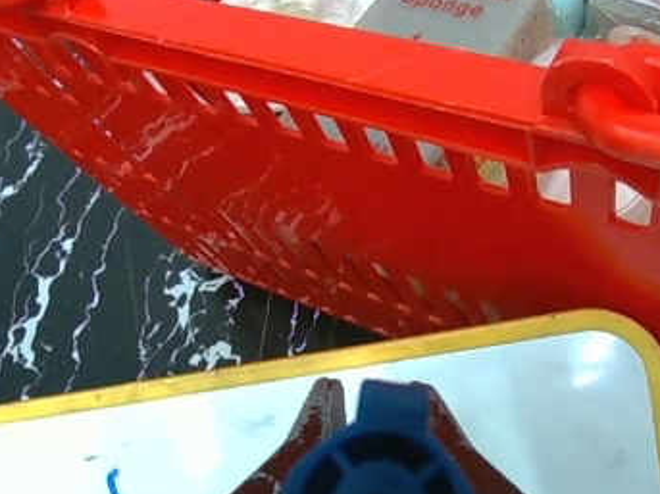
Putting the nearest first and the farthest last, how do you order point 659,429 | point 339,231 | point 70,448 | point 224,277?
1. point 659,429
2. point 70,448
3. point 339,231
4. point 224,277

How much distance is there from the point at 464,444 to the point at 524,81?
65mm

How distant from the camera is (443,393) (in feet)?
0.656

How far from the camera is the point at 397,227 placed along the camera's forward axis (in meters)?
0.235

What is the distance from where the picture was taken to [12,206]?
530 mm

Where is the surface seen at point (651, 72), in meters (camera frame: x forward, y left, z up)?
(0.112, -0.048, 0.026)

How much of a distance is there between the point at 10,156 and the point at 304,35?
1.500 ft

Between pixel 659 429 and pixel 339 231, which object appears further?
pixel 339 231

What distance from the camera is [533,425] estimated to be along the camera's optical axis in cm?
19.7

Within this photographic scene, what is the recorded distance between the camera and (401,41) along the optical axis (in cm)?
15.0

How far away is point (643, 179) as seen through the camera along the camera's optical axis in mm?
126

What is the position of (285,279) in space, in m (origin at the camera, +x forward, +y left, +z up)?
(0.368, 0.021, -0.016)

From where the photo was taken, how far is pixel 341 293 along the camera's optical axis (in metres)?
0.336

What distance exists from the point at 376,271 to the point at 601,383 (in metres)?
0.111

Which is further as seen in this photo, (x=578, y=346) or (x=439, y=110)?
(x=578, y=346)

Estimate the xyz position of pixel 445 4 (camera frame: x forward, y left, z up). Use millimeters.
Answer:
(310, -47, 98)

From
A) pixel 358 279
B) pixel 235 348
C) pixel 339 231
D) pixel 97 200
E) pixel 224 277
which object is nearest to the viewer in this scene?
pixel 339 231

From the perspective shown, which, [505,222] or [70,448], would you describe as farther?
[70,448]

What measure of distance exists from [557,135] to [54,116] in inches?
9.57

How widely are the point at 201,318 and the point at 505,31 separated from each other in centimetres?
23.1

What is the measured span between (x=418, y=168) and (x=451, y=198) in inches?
0.54

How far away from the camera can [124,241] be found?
1.573 feet

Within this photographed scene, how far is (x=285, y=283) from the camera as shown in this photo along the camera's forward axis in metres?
0.377
